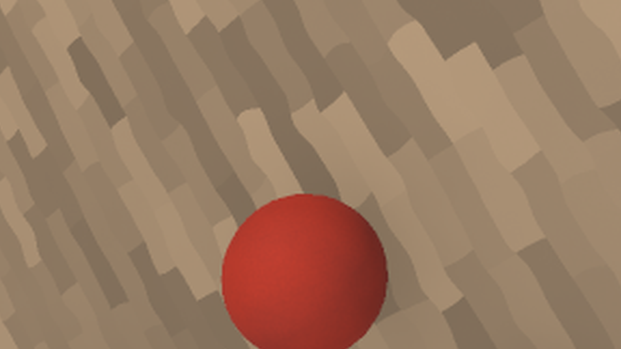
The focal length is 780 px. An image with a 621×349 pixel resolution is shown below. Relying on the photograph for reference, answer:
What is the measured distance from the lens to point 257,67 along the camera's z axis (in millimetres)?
230

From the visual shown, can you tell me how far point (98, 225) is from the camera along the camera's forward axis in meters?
0.279

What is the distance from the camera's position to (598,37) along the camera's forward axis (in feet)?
0.571

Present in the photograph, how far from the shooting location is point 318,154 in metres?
0.223

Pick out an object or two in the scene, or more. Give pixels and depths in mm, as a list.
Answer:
- ball (305, 276): 185 mm

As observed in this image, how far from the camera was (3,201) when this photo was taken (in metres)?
0.306

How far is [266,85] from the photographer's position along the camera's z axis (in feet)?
0.752
